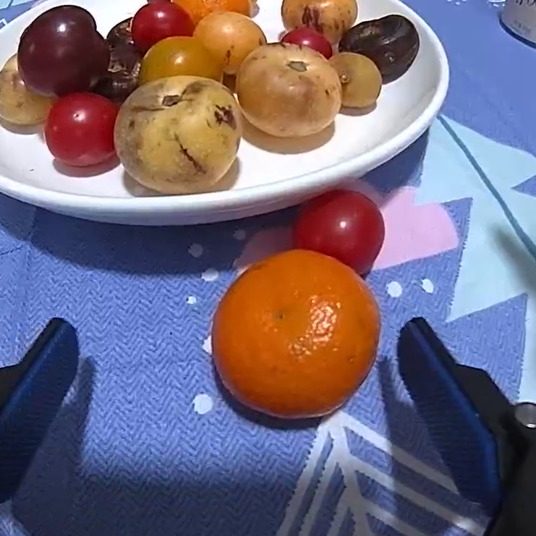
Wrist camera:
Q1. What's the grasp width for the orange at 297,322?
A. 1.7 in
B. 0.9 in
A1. A. 1.7 in

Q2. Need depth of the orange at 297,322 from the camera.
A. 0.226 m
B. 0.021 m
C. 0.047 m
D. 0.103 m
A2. D. 0.103 m

